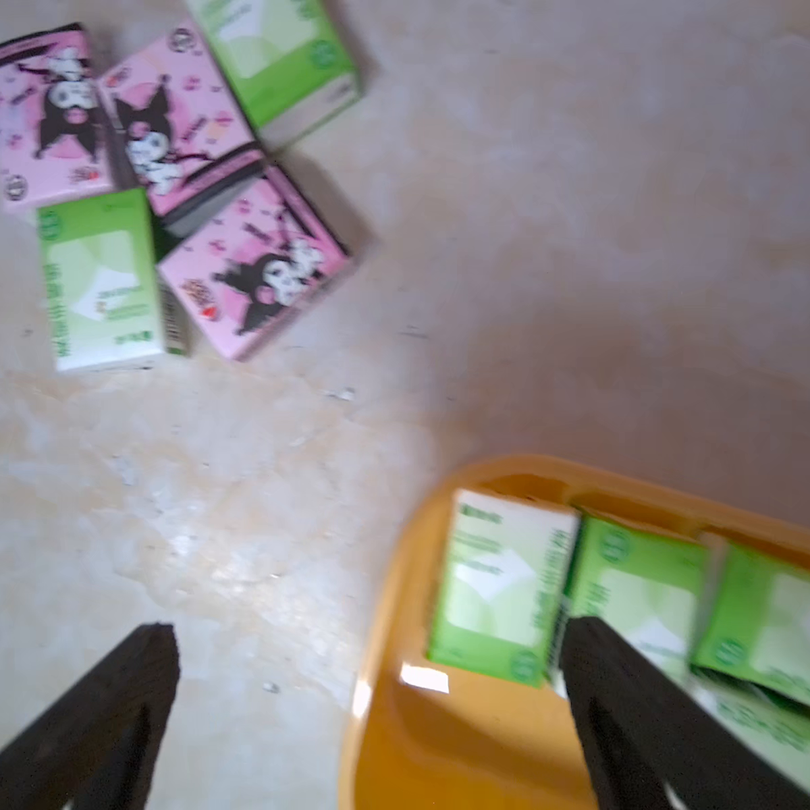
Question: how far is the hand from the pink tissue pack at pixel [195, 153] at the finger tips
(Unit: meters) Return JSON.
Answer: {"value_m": 0.204}

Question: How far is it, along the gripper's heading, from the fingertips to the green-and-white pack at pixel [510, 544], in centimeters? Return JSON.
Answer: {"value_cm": 8.1}

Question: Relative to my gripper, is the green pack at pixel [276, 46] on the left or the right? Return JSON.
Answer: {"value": "left"}

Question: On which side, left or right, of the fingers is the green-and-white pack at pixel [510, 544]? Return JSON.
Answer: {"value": "right"}

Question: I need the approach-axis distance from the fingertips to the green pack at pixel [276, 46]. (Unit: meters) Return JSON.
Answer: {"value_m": 0.188}

